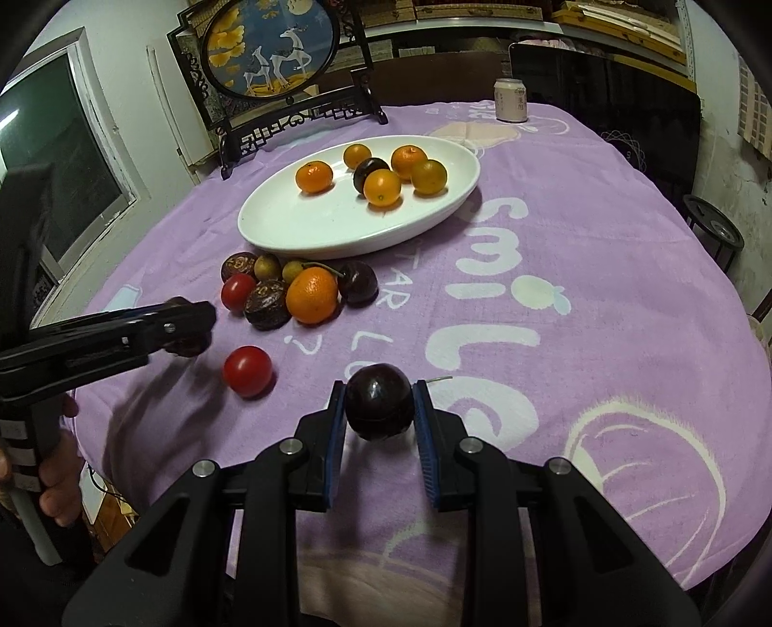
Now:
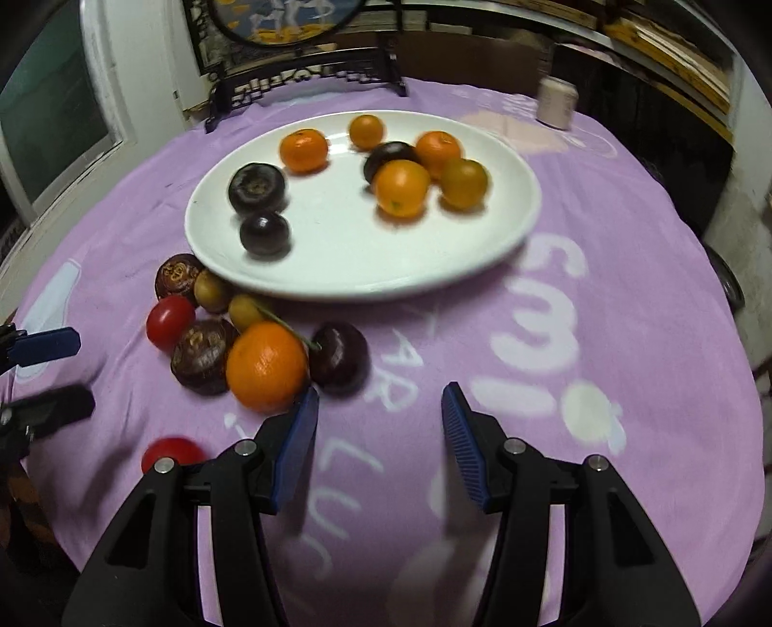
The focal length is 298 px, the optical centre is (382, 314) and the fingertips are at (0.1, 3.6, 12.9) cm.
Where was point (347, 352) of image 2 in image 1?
[361, 272]
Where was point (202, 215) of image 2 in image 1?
[250, 226]
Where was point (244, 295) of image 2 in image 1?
[292, 261]
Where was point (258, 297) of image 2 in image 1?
[301, 260]
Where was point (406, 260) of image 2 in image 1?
[393, 223]
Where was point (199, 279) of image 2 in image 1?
[258, 262]
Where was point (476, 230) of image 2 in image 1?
[439, 203]
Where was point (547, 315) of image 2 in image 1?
[497, 243]
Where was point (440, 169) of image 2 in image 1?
[410, 171]
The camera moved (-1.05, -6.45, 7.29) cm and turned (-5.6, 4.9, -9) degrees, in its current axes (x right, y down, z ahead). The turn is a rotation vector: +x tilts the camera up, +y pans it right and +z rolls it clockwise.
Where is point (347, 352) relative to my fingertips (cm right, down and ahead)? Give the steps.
Match in image 1: (361, 272)
Lens distortion: small
Without the rotation = (361, 272) rotated by (5.6, -4.9, 9) degrees = (344, 236)
Shift in y = 236 - 352 = -116 px
Pixels from centre = 236 - 314 = -78 px
Depth = (focal length × move down - pixels from centre × move ahead) / shift = (298 × (-6.45) - (-78) × 7.29) / (-116) = (-1922.1 - (-568.62)) / (-116) = -1353.48 / (-116) = 11.7 cm
Right of the camera = (x - centre x) × depth / focal length = (347 - 382) × 11.7 / 298 = -1.4 cm
Down from the camera = (y - centre y) × depth / focal length = (352 - 314) × 11.7 / 298 = 1.5 cm
From the fingertips = (right, down, depth) - fingertips = (-1.4, 1.5, 11.7) - (0.1, 3.6, 12.9) = (-1.5, -2.1, -1.2) cm
Between the fingers? no
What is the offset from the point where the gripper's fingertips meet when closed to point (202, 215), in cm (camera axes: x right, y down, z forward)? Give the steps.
Match in image 1: (250, 226)
Lens distortion: noticeable, but triangulation still works here
Without the rotation = (250, 226) rotated by (5.6, -4.9, 9) degrees = (232, 165)
Shift in y = 165 - 215 = -50 px
Pixels from centre = 165 - 314 = -149 px
Depth = (focal length × move down - pixels from centre × move ahead) / shift = (298 × (-6.45) - (-149) × 7.29) / (-50) = (-1922.1 - (-1086.21)) / (-50) = -835.89 / (-50) = 16.7 cm
Right of the camera ≈ -12.2 cm
Down from the camera ≈ -6.7 cm
From the fingertips = (right, down, depth) - fingertips = (-12.2, -6.7, 16.7) - (0.1, 3.6, 12.9) = (-12.3, -10.3, 3.8) cm
Between the fingers? no
